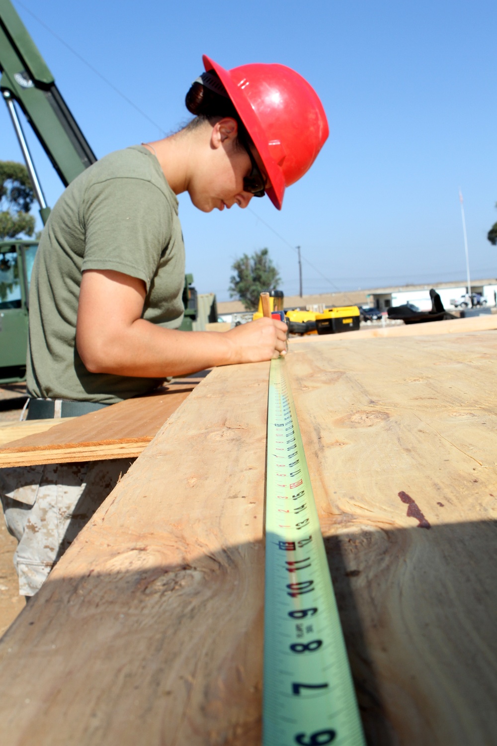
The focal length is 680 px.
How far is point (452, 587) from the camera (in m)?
0.50
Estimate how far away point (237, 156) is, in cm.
119.6
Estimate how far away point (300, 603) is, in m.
0.49
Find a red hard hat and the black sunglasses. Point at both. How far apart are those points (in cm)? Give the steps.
Red hard hat: pixel (277, 119), depth ≈ 123.1 cm
Black sunglasses: pixel (254, 177), depth ≈ 123.4 cm
Offset across the image ≈ 11.3 cm
Depth offset = 123.4 − 123.1 = 0.3 cm
Straight-line distance = √(offset across the image² + depth offset²) = √(11.3² + 0.3²) = 11.3 cm
